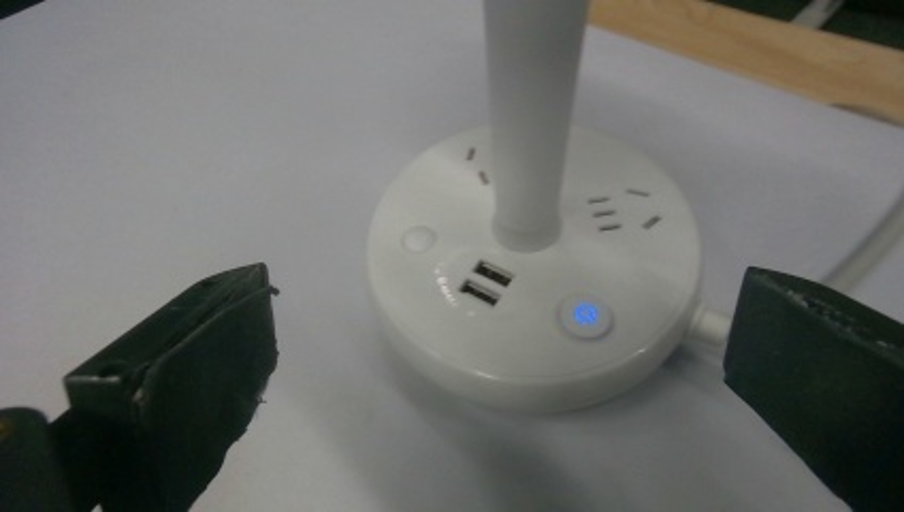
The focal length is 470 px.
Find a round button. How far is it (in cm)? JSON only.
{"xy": [585, 314], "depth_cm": 14.1}
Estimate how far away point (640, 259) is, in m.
0.150
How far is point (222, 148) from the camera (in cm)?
25.2
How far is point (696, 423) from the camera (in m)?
0.148
